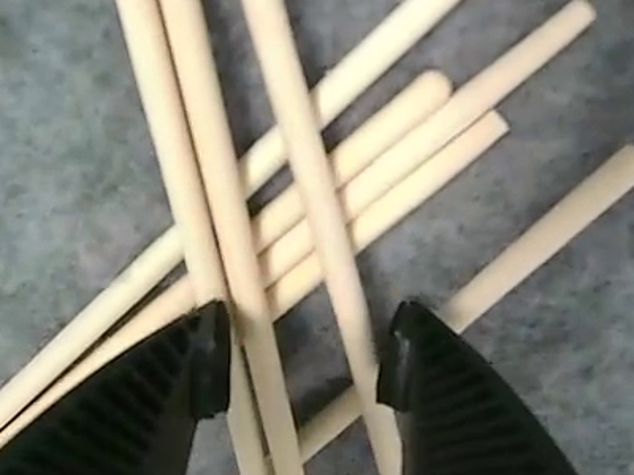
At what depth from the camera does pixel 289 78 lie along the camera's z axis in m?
0.108

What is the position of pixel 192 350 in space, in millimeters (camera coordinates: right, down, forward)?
(-19, 18, 111)

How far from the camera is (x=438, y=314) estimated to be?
0.436 ft

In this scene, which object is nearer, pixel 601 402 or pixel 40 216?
pixel 40 216

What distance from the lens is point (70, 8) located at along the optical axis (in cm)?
10.5

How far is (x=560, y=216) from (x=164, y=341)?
68 mm

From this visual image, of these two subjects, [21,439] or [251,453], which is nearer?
[21,439]

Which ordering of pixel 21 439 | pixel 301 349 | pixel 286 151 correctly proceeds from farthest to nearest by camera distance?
pixel 301 349, pixel 286 151, pixel 21 439

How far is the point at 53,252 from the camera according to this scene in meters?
0.125

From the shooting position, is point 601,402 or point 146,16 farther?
point 601,402

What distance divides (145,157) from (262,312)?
0.034 metres

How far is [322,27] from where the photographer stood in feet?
0.353

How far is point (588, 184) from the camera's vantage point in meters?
0.121

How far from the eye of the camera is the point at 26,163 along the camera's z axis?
117 mm

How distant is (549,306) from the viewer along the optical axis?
13.3 cm

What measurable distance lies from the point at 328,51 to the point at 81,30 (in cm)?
3.8

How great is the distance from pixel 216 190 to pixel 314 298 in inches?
1.12

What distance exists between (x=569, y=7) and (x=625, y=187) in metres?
0.032

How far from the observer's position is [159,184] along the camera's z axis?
120 millimetres

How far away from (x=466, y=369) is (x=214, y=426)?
59mm

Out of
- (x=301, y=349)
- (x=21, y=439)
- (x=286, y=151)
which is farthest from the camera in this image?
(x=301, y=349)

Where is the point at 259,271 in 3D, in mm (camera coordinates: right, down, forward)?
(-10, 6, 125)

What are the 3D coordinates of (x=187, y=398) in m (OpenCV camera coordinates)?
(-0.020, 0.025, 0.110)
